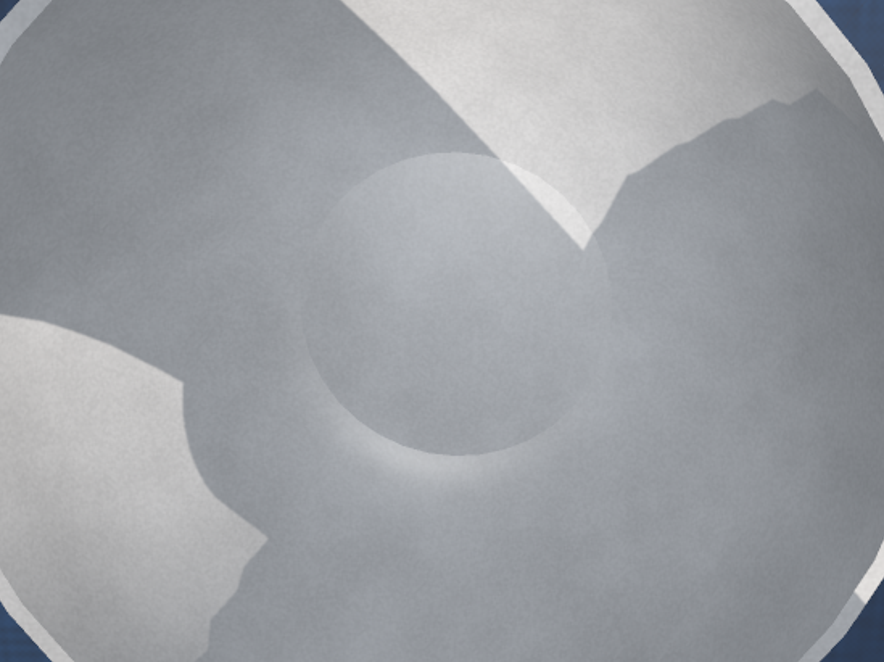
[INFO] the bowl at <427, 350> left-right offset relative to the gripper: Left: 0.5 inches.
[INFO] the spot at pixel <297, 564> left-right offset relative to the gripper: Left: 1.5 inches.
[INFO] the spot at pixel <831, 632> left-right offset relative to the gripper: Right: 2.3 inches.
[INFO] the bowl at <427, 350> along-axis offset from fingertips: 4.7 inches.
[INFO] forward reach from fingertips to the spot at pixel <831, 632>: 2.6 inches.
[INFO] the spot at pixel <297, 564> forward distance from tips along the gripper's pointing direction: 4.1 inches.
